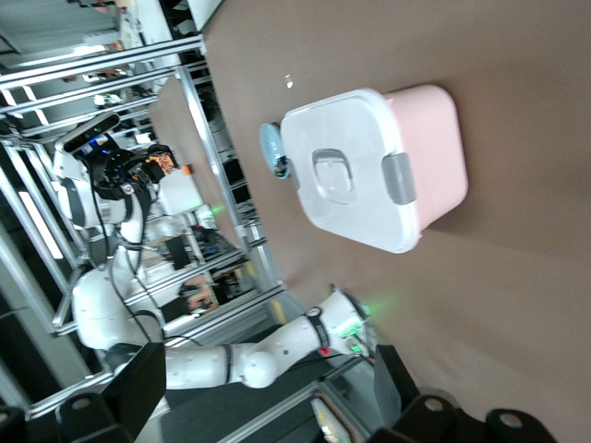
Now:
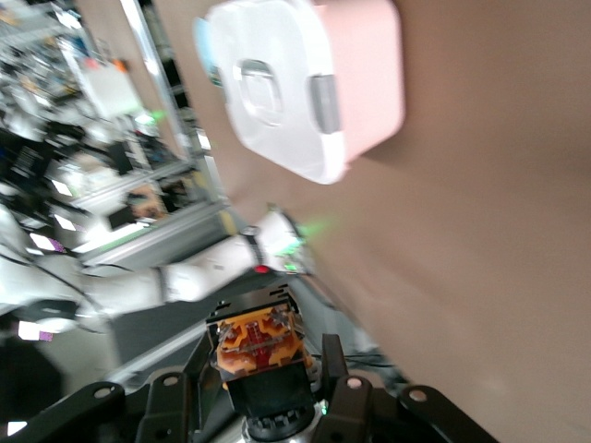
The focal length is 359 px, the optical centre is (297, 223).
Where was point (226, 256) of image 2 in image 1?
[292, 340]
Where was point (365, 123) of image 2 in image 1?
[434, 194]
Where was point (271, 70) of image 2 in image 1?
[344, 155]
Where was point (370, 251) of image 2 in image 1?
[444, 325]
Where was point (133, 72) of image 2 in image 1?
[198, 174]
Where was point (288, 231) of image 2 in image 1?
[351, 310]
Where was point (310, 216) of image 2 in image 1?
[374, 293]
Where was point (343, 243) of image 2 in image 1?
[412, 319]
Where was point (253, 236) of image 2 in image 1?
[318, 317]
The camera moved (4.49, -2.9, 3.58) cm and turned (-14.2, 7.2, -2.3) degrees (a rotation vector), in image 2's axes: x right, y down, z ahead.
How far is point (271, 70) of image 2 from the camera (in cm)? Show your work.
Match in image 1: (344, 155)
Lens distortion: small
Corrected for the turn = (344, 155) rotated by (14.2, -7.2, 2.3) degrees = (305, 58)
Parallax in x = 305 − 271 = 34 px
Pixels from centre = 305 − 297 = 8 px
Depth = (focal length × move right − pixels from centre × move ahead) ÷ parallax = (359 × 4.49 − 8 × 3.58) ÷ 34 = (1611.91 − 28.64) ÷ 34 = 1583.27 ÷ 34 = 46.6 cm
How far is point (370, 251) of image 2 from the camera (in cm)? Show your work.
Match in image 1: (444, 325)
Lens distortion: small
Corrected for the turn = (444, 325) rotated by (14.2, -7.2, 2.3) degrees = (387, 236)
Parallax in x = 387 − 370 = 17 px
Pixels from centre = 387 − 297 = 90 px
Depth = (focal length × move right − pixels from centre × move ahead) ÷ parallax = (359 × 4.49 − 90 × 3.58) ÷ 17 = (1611.91 − 322.2) ÷ 17 = 1289.71 ÷ 17 = 75.9 cm
